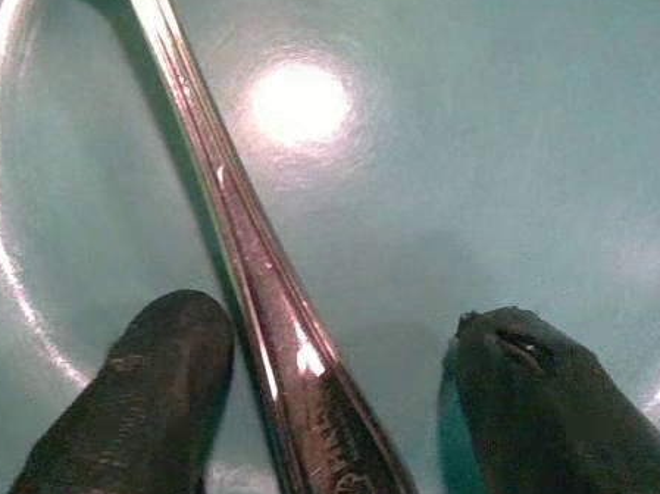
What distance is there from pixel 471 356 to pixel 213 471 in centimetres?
4.5

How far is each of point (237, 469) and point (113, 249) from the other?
0.146 ft

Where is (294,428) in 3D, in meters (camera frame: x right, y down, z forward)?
(-0.006, 0.030, 0.096)

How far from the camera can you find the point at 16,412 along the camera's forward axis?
0.09m

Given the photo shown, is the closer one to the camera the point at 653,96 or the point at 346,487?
the point at 346,487

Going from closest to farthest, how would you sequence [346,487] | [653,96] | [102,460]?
[102,460] → [346,487] → [653,96]

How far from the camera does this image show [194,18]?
0.11m

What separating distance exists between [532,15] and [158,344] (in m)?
0.10

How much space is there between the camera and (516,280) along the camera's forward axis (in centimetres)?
11.2

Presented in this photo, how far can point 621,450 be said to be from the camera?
2.55 inches

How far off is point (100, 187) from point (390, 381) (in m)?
0.06

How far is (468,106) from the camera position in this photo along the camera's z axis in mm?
119

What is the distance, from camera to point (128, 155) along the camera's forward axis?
0.11 m

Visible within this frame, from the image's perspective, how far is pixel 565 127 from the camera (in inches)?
4.73

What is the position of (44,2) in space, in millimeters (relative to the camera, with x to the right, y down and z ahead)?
(-53, -46, 110)

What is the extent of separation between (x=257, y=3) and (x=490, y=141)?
0.05m

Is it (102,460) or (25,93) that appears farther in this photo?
(25,93)

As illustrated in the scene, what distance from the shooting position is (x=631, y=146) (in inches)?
4.79

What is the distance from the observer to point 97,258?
10.5cm

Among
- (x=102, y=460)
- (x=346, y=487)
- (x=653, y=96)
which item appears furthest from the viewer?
(x=653, y=96)

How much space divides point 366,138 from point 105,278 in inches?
2.16

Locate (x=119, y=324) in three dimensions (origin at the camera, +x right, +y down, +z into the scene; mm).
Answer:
(-37, 14, 102)
